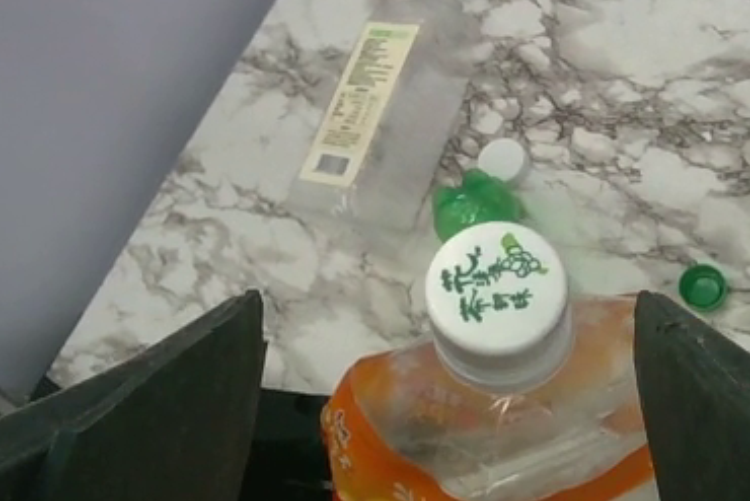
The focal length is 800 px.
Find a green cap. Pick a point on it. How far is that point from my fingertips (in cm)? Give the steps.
Where the fingertips would meet: pixel (445, 315), depth: about 14.9 cm
Green cap: pixel (702, 287), depth: about 51.7 cm
Ahead = object depth - fingertip depth = 51.7 - 14.9 = 36.8 cm
Right of the fingertips: about 15.3 cm
Down from the fingertips: about 3.0 cm
Total distance = sqrt(ahead^2 + right^2 + down^2) = sqrt(36.8^2 + 15.3^2 + 3.0^2) = 40.0 cm
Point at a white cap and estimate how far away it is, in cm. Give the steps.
Pixel: (495, 280)
Edge pixels: (485, 223), (513, 391)
Size in pixels = sqrt((513 - 485)^2 + (391 - 223)^2) = 170 px
True size: about 3.5 cm
Depth = focal length * true size / size in pixels = 800 * 3.5 / 170 = 16.5 cm
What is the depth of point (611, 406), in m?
0.194
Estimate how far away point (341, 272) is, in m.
0.640
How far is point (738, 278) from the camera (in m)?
0.522
